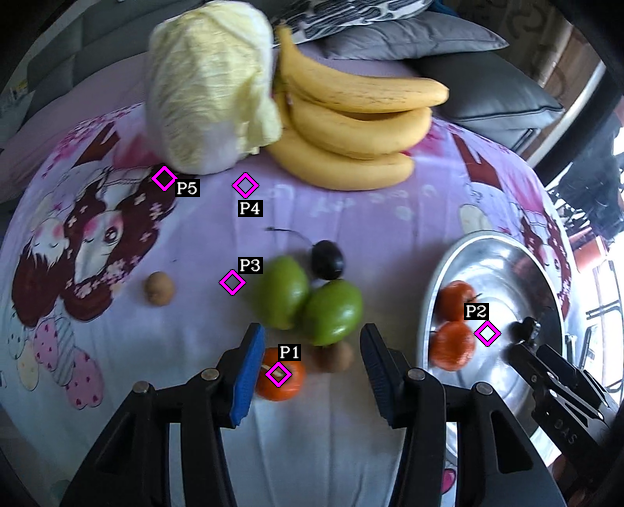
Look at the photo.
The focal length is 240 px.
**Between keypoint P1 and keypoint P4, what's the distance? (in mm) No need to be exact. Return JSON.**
{"value_mm": 168}

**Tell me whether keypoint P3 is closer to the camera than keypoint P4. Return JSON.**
{"value": true}

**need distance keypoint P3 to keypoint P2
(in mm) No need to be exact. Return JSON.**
{"value_mm": 245}

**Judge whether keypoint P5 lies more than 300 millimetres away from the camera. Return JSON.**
{"value": false}

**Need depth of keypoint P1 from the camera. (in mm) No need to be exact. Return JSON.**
{"value_mm": 135}

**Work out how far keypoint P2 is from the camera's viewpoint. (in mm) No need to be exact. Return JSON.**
{"value_mm": 187}

